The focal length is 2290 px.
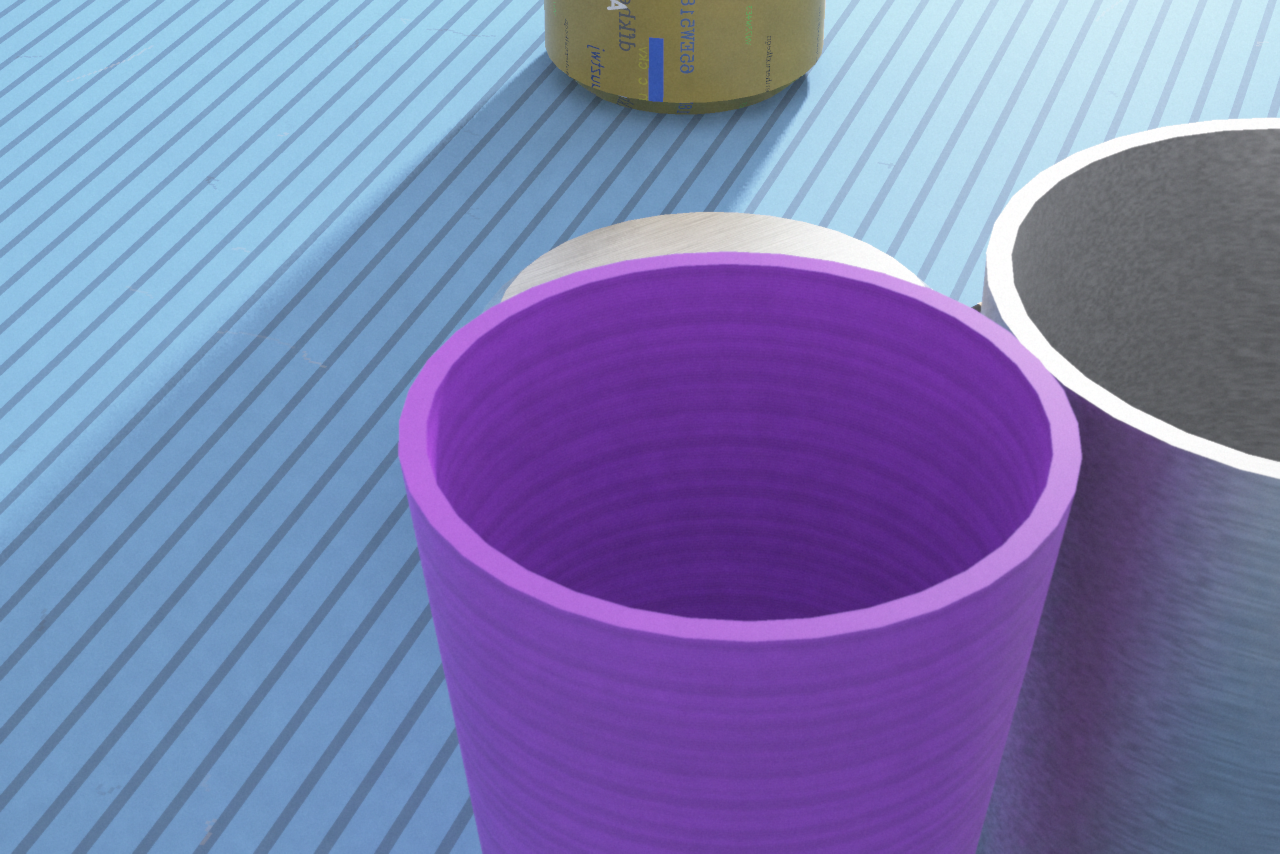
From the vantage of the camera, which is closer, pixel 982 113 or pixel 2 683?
pixel 2 683

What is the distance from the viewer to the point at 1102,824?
288 mm

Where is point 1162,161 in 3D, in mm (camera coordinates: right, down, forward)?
(72, -37, 316)

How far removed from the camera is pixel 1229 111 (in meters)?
0.535

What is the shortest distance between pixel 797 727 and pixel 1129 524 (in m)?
0.057

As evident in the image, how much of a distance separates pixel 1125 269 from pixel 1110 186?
0.016 m

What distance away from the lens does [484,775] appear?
0.256 meters

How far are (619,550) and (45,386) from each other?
0.185 meters

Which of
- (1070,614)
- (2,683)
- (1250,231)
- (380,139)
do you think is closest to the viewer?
(1070,614)

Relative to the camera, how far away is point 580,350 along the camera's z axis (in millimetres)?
277

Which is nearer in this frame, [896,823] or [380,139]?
[896,823]

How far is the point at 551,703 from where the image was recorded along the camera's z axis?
0.234 meters

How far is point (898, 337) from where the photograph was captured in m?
0.275

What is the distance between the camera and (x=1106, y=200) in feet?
1.031

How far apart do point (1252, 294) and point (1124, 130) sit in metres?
0.203

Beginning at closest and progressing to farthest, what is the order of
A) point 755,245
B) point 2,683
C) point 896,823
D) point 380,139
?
1. point 896,823
2. point 2,683
3. point 755,245
4. point 380,139

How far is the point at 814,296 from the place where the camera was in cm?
27.8

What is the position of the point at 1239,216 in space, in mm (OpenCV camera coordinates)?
(85, -30, 324)

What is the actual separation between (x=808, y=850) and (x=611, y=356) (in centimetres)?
6.9

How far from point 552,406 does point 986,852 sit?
0.090 meters

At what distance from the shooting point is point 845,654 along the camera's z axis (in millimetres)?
222

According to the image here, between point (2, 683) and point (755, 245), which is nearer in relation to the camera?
point (2, 683)

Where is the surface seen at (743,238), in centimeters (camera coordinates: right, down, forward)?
(1.9, -3.4, 41.6)
